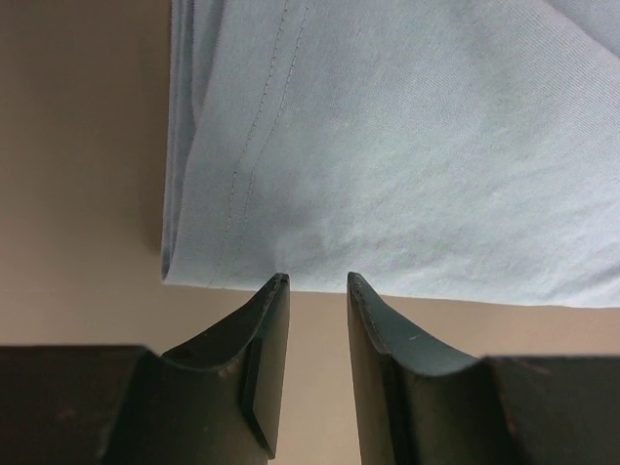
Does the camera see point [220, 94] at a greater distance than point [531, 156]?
Nope
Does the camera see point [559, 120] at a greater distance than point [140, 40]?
Yep
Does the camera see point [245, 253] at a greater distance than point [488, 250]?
Nope
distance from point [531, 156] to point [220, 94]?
13.1cm
